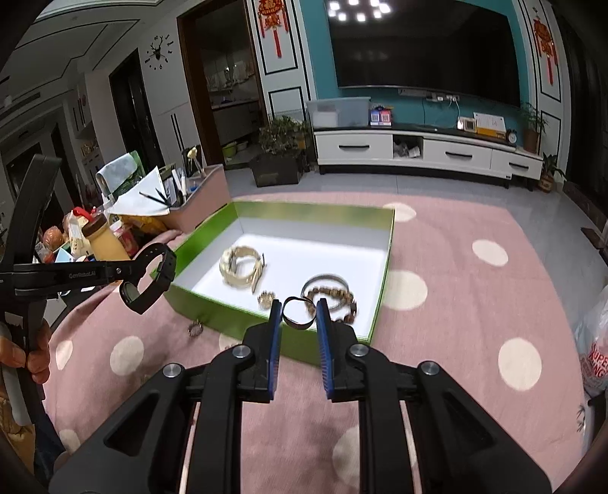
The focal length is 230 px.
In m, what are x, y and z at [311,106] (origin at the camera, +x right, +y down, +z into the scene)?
(0.079, -1.064, 1.551)

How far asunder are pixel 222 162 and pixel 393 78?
221.2cm

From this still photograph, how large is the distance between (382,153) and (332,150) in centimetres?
39.1

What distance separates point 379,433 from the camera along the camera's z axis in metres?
0.039

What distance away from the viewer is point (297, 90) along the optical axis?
5.685 feet

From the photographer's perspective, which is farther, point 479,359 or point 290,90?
point 290,90

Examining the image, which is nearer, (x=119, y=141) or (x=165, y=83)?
(x=165, y=83)

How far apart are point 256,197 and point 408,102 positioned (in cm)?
175.1

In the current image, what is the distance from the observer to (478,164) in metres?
1.345

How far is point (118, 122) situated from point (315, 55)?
10.368 feet

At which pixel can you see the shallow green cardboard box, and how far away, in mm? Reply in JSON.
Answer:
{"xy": [300, 345], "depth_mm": 194}

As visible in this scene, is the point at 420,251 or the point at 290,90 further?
the point at 290,90

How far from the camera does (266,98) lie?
6.071 ft

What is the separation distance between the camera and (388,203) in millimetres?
459

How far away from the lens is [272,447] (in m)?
0.149

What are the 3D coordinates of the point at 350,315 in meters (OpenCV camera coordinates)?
(0.055, 0.077, 0.250)

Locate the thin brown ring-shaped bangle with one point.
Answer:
[298, 313]

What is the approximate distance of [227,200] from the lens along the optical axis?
0.587 meters

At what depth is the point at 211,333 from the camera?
26.5 cm
